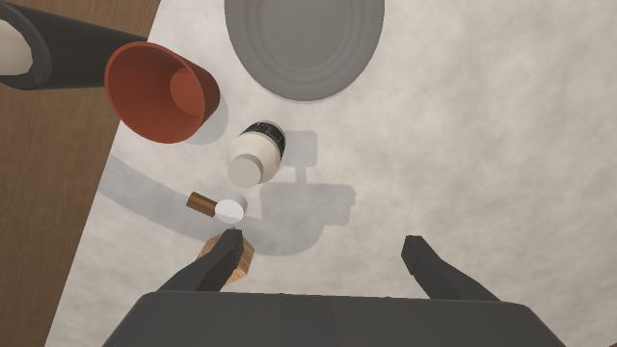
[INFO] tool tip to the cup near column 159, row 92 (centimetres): 27
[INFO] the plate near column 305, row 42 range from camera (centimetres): 25
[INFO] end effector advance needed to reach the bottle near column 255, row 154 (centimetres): 10
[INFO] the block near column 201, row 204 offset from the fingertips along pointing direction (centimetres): 18
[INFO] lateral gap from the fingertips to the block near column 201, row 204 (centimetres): 17 left
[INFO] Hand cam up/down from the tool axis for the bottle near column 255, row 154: up
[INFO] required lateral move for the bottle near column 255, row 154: left
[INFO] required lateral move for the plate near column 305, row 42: left
